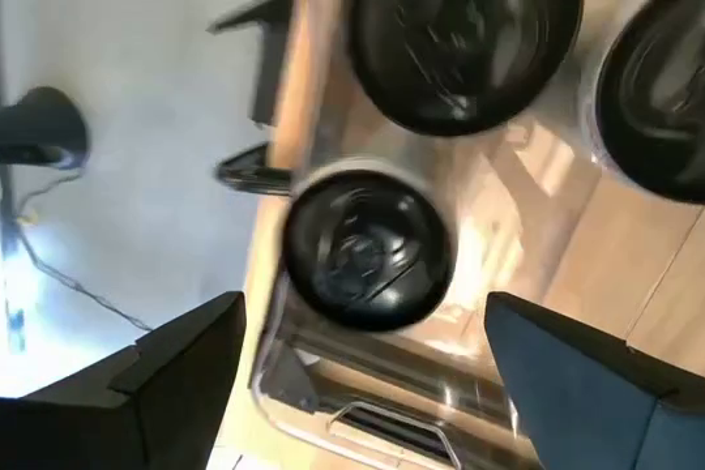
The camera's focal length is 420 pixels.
Prompt: Left or right: which way must the jaws travel to line up with the pull-tab lid at column 674, row 84?
Response: right

Prompt: State the up/down offset of the pull-tab lid at column 674, row 84 from the gripper's pointing line in the gripper frame. Give it in mm.
Response: 56 mm up

Prompt: Looking at this photo, what's the depth of the pull-tab lid at column 674, row 84 (mm)?
Response: 91 mm

